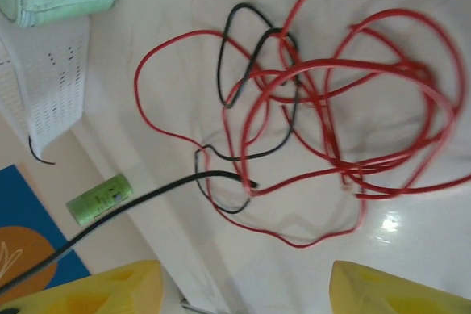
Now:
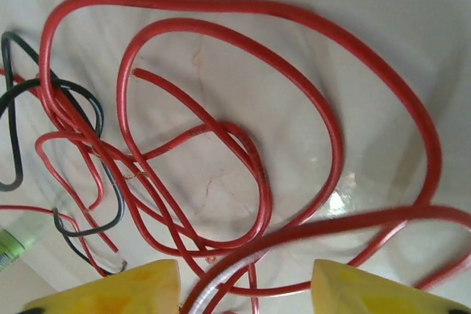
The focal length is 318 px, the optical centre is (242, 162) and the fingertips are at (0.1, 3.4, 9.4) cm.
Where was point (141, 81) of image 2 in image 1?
[362, 35]
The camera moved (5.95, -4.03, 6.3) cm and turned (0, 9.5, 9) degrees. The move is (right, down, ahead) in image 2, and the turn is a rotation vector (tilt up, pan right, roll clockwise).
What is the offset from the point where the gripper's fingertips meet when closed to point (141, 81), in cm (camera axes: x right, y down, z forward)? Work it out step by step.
In image 1: (362, 35)
Lens distortion: small
With the camera's turn undone = (362, 35) rotated by (0, -9.5, -9) degrees = (285, 28)
Parallax in x = 285 - 141 = 144 px
Pixels from centre = 285 - 242 = 43 px
Depth = (focal length * move right - pixels from centre * move ahead) / parallax = (318 * 5.95 - 43 * 6.3) / 144 = (1892.1 - 270.9) / 144 = 1621.2 / 144 = 11.3 cm
Right of the camera = (x - centre x) * depth / focal length = (141 - 242) * 11.3 / 318 = -3.6 cm
Down from the camera = (y - centre y) * depth / focal length = (81 - 162) * 11.3 / 318 = -2.9 cm
Offset = (right, down, depth) - fingertips = (-3.6, -2.9, 11.3) - (0.1, 3.4, 9.4) = (-3.7, -6.3, 1.9) cm
If I closed now, would that point be between the fingertips? no
